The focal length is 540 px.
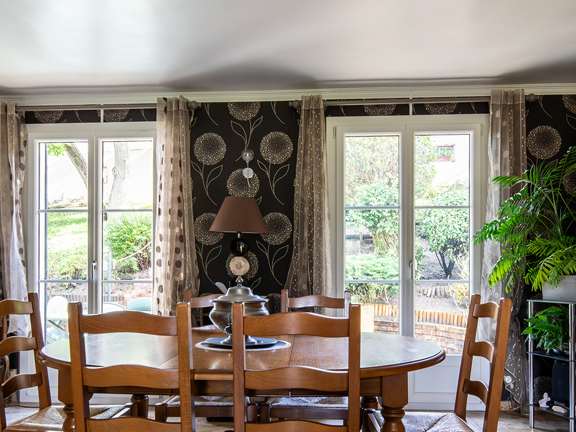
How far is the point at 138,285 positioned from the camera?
4.59 meters

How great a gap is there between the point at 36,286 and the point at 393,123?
338cm

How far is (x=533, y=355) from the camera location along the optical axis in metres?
4.01

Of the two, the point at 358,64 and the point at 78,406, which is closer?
the point at 78,406

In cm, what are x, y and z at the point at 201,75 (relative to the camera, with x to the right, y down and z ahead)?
(-68, -108, 431)

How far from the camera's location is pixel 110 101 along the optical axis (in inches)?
185

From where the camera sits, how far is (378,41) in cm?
370

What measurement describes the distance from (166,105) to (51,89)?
1.02 metres

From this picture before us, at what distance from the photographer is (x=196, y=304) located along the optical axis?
305 cm

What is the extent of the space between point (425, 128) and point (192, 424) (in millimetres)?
3534

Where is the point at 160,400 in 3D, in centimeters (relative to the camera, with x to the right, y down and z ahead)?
(-82, 119, 333)

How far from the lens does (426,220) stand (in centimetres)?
448

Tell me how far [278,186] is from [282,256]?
1.94 feet

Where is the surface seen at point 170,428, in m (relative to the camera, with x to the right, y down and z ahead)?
(-0.37, 0.68, 1.63)

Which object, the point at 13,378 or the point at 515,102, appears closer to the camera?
the point at 13,378

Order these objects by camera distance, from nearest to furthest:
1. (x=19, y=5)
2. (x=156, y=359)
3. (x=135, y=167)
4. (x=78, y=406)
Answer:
(x=78, y=406), (x=156, y=359), (x=19, y=5), (x=135, y=167)

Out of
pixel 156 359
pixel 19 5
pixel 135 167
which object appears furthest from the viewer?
pixel 135 167

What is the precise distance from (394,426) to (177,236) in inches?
115

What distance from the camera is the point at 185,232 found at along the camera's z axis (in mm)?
4413

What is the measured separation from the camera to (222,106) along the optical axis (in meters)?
4.66

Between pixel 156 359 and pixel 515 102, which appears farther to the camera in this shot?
pixel 515 102

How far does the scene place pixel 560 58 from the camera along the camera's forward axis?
4.02m

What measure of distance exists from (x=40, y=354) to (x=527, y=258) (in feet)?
11.7
